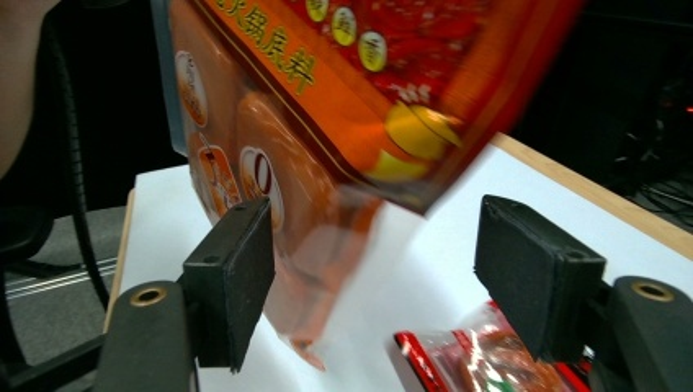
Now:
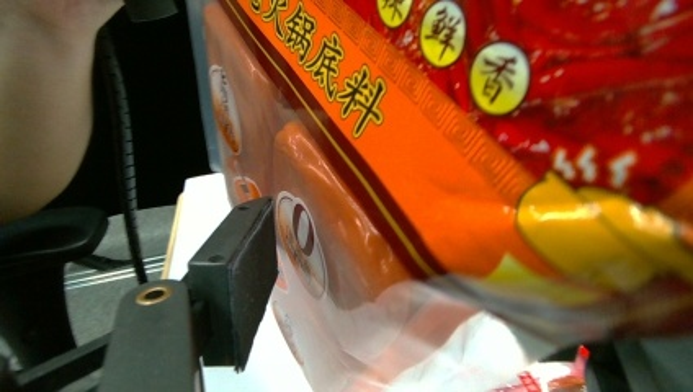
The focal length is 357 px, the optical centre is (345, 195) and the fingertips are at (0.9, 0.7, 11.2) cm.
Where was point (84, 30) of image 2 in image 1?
[33, 13]
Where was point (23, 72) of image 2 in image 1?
out of view
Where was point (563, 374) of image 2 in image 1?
[489, 331]
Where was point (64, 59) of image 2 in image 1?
[13, 42]
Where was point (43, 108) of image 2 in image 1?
out of view
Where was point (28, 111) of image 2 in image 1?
out of view
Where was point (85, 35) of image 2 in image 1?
[34, 18]
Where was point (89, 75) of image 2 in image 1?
[34, 58]
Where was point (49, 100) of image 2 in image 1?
out of view
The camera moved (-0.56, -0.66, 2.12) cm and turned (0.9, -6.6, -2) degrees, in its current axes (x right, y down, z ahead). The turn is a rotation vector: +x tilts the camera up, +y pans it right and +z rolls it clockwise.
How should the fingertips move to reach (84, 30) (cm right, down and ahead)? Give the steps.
Same point in image 1: (33, 13)
Lens distortion: too large to triangulate
Depth by eye ≈ 20.3 cm
Right of the camera ≈ -15.1 cm
Down from the camera ≈ -9.6 cm
Offset = (right, down, depth) - fingertips = (-15.1, -9.6, 20.3) - (0.9, 0.7, 11.2) = (-16.0, -10.3, 9.1) cm
Would the fingertips close on that exact spot? no
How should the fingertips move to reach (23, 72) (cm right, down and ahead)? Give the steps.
Same point in image 1: out of view, so can't triangulate
Depth by eye ≈ 21.3 cm
Right of the camera ≈ -19.4 cm
Down from the camera ≈ -7.4 cm
Offset = (right, down, depth) - fingertips = (-19.4, -7.4, 21.3) - (0.9, 0.7, 11.2) = (-20.3, -8.1, 10.1) cm
Would the fingertips close on that exact spot? no
